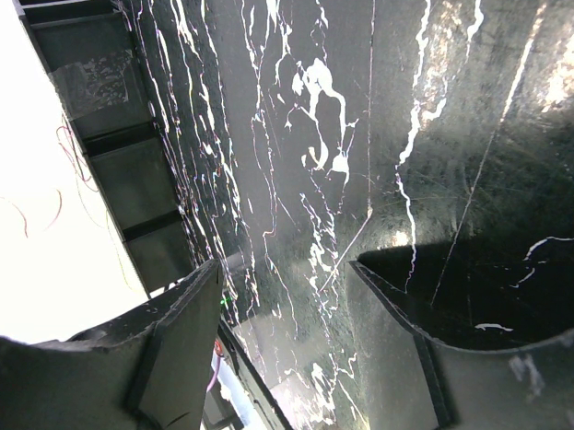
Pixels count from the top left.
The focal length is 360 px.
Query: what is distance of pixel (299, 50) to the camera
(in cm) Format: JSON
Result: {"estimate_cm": 12.5}
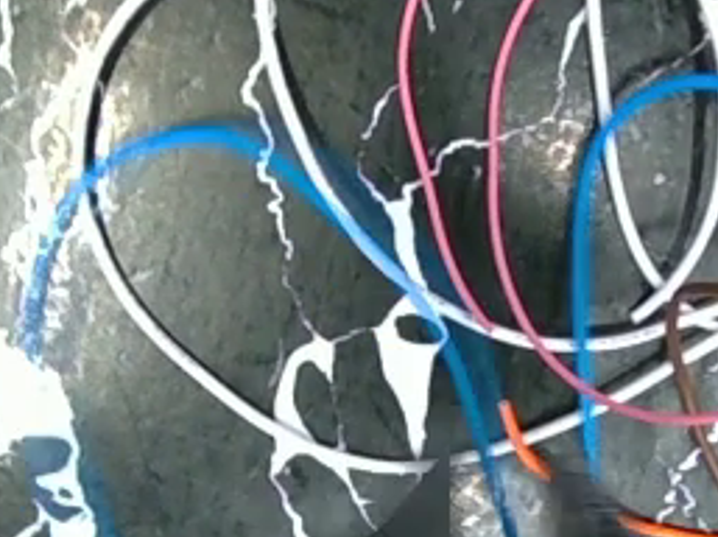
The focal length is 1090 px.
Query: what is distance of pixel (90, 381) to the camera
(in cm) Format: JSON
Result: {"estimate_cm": 17.2}
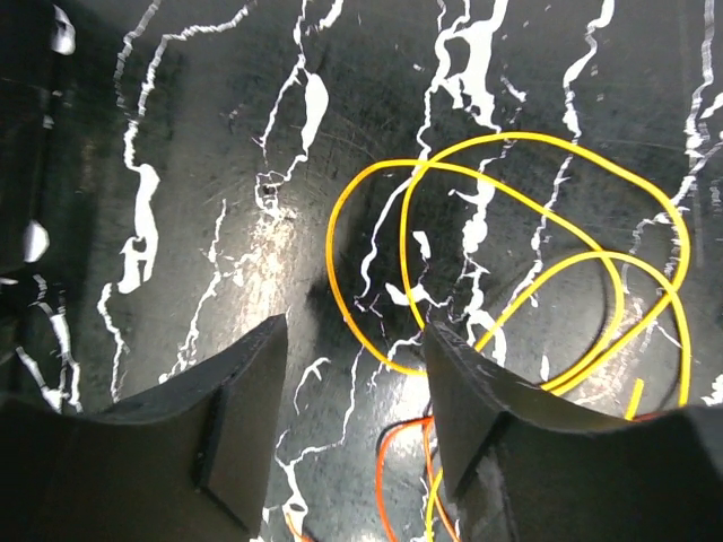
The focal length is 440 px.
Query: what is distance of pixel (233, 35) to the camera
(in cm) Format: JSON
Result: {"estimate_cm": 15.9}
